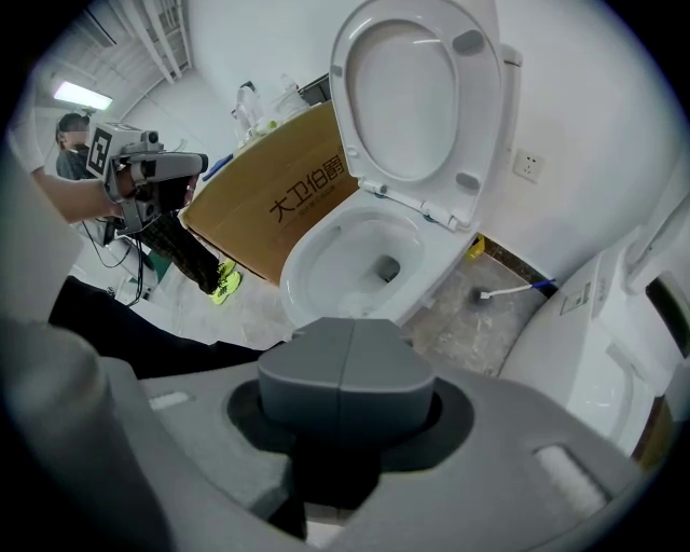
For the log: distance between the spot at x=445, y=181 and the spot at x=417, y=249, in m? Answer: 0.190 meters
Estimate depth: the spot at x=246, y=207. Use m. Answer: 0.477 meters
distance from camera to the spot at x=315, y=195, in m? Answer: 0.607 meters
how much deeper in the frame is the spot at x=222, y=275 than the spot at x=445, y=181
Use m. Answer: 0.900 meters
